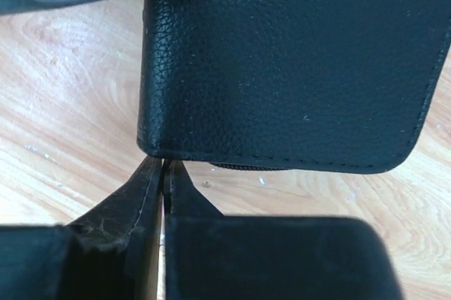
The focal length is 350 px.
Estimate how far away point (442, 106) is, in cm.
15.9
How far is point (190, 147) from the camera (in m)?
0.12
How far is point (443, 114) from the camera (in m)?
0.16
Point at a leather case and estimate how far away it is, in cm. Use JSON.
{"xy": [294, 54], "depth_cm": 11.3}
